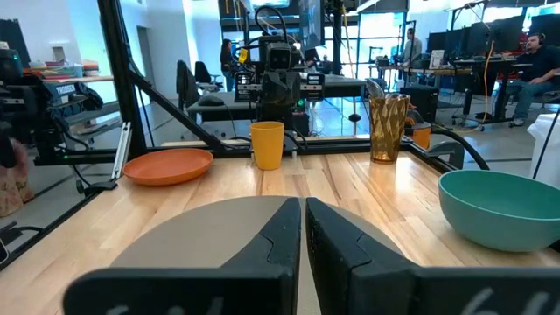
**How wide should I open the fingers to get around the cup seen at (267, 130) in millimetres?**
roughly 68 millimetres

**Measure the cup seen at (267, 130) for me, longest side. Answer in millimetres.**
118 millimetres.

**Could you check which is nearer to the camera, the teal bowl seen at (500, 206) or the orange plate seen at (164, 167)?**
The teal bowl is the nearer one.

**What distance separates the cup seen at (267, 130) from the camera in millimetres?**
632 millimetres from the camera.

